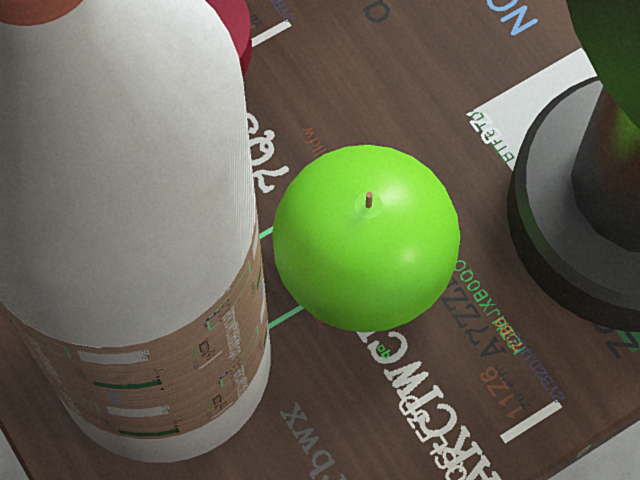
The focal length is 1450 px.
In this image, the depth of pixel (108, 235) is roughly 36 centimeters.
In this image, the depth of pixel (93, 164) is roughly 34 centimeters.
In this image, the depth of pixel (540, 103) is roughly 64 centimeters.
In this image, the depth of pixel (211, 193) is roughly 37 centimeters.
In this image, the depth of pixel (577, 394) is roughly 59 centimeters.
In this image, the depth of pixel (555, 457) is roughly 58 centimeters.
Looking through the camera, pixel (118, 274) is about 38 centimeters away.
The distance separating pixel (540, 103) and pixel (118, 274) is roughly 31 centimeters.
